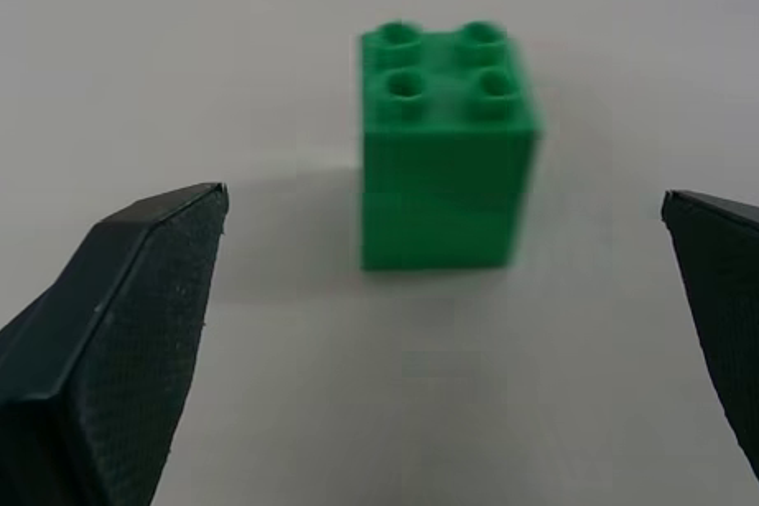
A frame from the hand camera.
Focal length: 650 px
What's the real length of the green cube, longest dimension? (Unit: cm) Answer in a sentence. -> I make the green cube about 4.9 centimeters.
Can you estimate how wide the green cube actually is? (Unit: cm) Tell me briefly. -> Somewhere near 3.1 centimeters.
